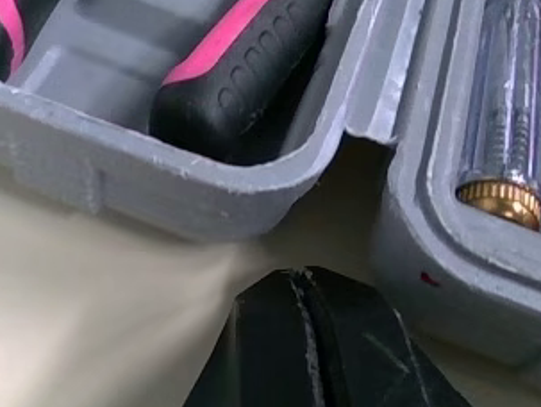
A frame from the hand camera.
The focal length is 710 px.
Would you say pixel (336, 59) or pixel (311, 391) is farther from the camera? Use a full sentence. -> Ranking pixel (336, 59) and pixel (311, 391) by depth, the farther comes out as pixel (336, 59).
how far away is pixel (197, 386) from the camera in this shot
Give it in centimeters. A rough figure will do. Use a full sentence. -> Pixel (197, 386) lies at roughly 7 cm from the camera.
Along the viewing direction, how far away is pixel (340, 116), in centimeters? A rough figure will do. Use a full sentence. -> By my estimate, pixel (340, 116) is 9 cm from the camera.
